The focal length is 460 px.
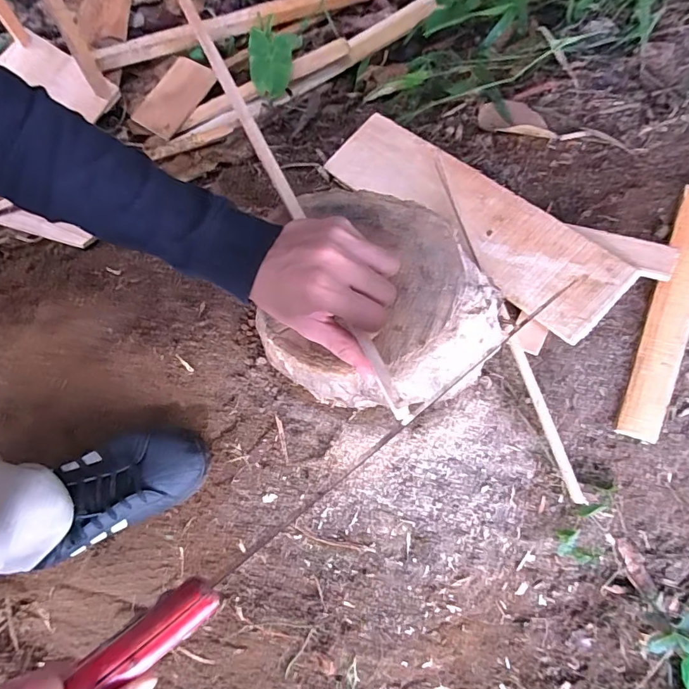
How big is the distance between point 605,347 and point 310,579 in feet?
1.395

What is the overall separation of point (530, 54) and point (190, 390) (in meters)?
0.633

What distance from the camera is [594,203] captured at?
1.886ft

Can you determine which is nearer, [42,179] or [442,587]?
[42,179]

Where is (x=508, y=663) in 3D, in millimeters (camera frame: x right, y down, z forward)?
(209, 410, 548)

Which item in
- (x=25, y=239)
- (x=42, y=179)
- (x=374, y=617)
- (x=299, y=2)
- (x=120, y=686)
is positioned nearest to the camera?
(x=120, y=686)

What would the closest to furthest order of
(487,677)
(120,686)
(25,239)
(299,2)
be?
(120,686)
(487,677)
(25,239)
(299,2)

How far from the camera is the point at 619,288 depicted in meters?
0.507

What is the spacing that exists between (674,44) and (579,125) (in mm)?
144

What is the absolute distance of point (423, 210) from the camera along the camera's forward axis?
413 mm

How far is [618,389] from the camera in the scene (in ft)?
1.699

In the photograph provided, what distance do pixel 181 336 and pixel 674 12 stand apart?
72.3cm

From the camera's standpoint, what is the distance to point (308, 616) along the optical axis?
48.8 cm

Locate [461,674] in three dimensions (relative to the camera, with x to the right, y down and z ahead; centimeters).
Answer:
(14.7, 41.5, 53.3)

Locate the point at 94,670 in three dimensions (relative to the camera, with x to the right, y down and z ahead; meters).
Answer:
(-0.108, 0.141, 0.177)

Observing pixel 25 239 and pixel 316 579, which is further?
pixel 25 239

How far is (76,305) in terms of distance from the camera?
0.591 m

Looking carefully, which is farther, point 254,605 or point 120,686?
point 254,605

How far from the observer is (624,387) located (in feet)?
1.698

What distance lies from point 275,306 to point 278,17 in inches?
32.87

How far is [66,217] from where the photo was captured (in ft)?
1.159

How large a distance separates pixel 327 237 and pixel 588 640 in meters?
0.608

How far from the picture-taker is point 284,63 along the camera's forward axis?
817 millimetres
